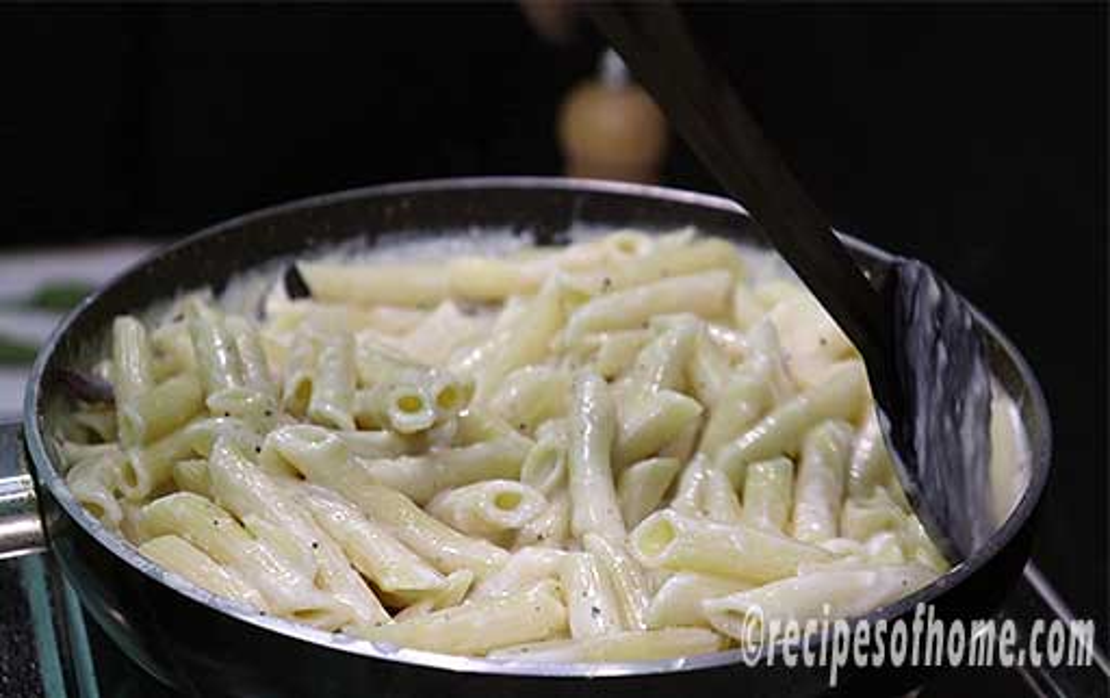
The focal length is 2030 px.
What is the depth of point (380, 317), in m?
0.54
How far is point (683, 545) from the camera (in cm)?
42.8
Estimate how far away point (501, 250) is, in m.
0.57
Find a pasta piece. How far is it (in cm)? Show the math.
Position in the image: (380, 501)
Edges: (272, 432), (491, 573)
Size in the image = √((491 - 272)² + (573 - 432)²) = 260 px
Physical size ≈ 5.7 cm
Distance = focal length · physical size / size in the image = 2030 · 5.7 / 260 = 44.5 cm
